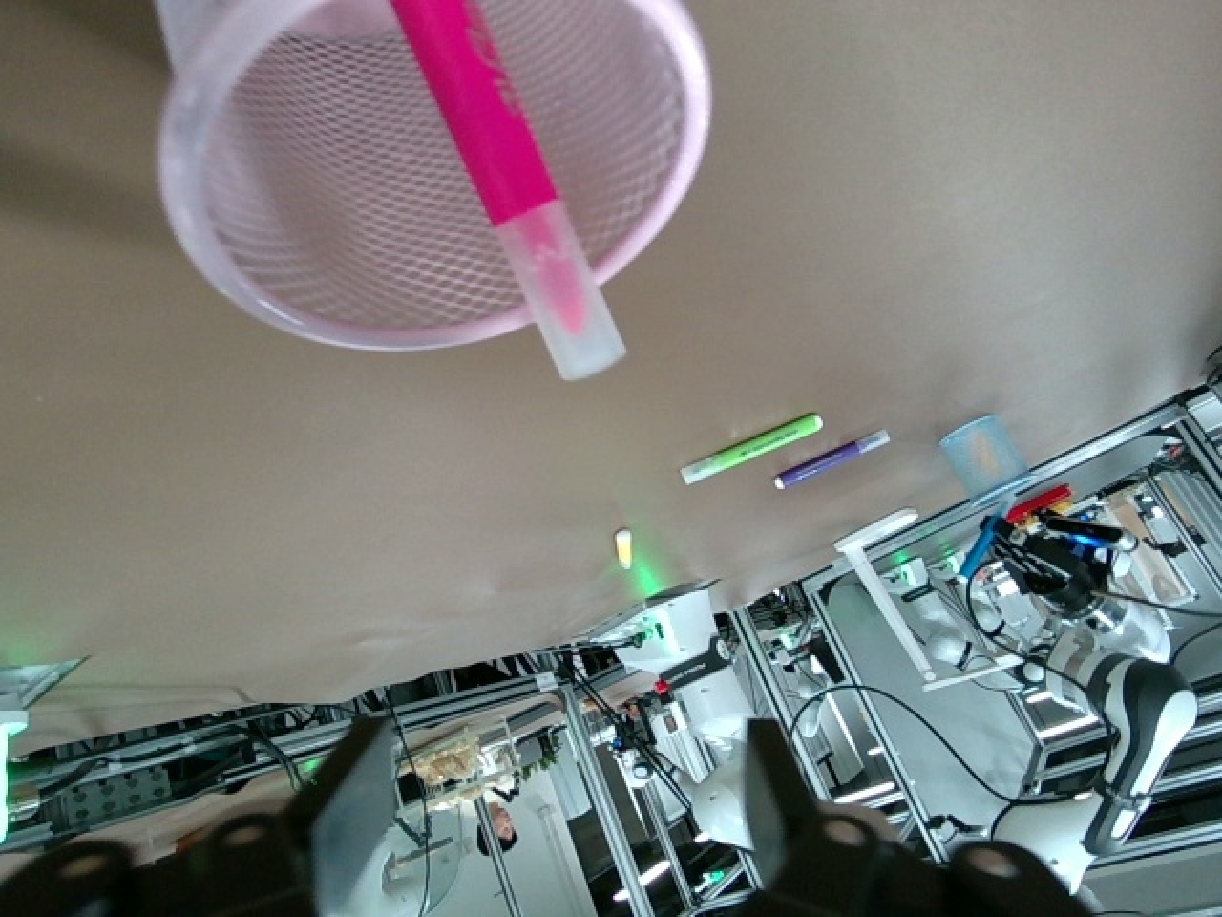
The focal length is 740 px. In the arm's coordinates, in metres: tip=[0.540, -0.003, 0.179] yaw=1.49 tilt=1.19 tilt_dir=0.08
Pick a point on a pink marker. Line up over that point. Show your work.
Pink marker: at (447, 33)
Going straight down, the gripper lands at: (346, 129)
Error right in the image ≈ 0.029 m
Error up in the image ≈ 0.076 m
Image right, in the arm's axes = (cos(yaw), sin(yaw)) = (cos(1.49), sin(1.49)) = (0.081, 0.997)
Image up, in the arm's axes = (-sin(yaw), cos(yaw)) = (-0.997, 0.081)
Move = error right × image right + error up × image up = 0.029 × (0.081, 0.997) + 0.076 × (-0.997, 0.081) = (-0.073, 0.035) m
Goal = tip + move = (0.540, -0.003) + (-0.073, 0.035) = (0.467, 0.032) m
Distance to move = √((-0.073)² + 0.035²) = 0.081 m
Lined up to begin with (within 0.02 m)? 0.081 ≥ 0.02, so no
